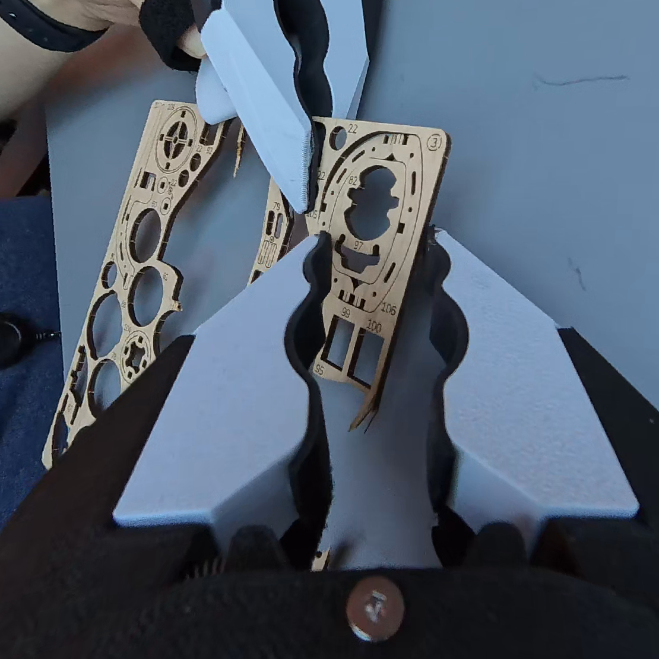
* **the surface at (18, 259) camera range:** 31.6cm.
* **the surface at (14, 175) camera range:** 58.3cm.
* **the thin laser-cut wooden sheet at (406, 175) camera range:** 12.8cm.
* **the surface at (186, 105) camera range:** 20.7cm.
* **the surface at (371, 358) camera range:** 15.6cm.
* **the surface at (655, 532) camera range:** 6.0cm.
